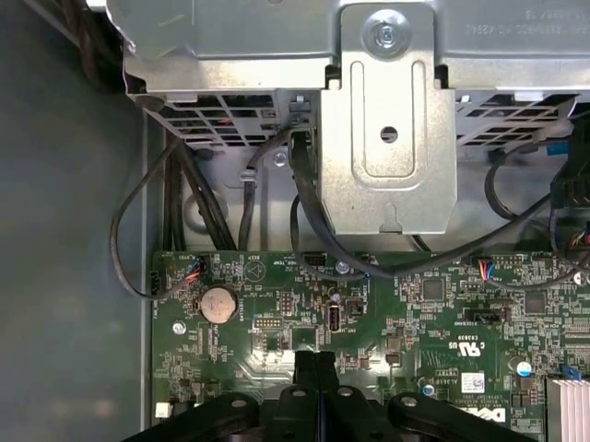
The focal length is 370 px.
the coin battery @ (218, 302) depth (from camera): 20.5 centimetres
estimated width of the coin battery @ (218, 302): 2.2 centimetres
